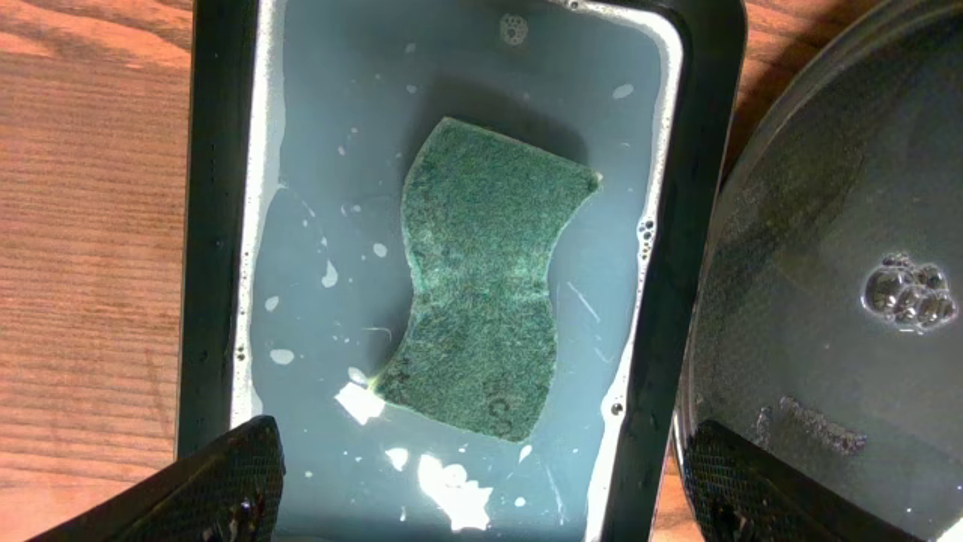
- forward gripper travel left to the sponge: 10.0 cm
- range to the teal tray @ (218, 226) from gripper tips: 14.2 cm
- the black tray @ (704, 45) forward separation from the fingertips along the gripper's pointing direction: 14.6 cm
- finger-to-faint raised stamp gap: 22.7 cm
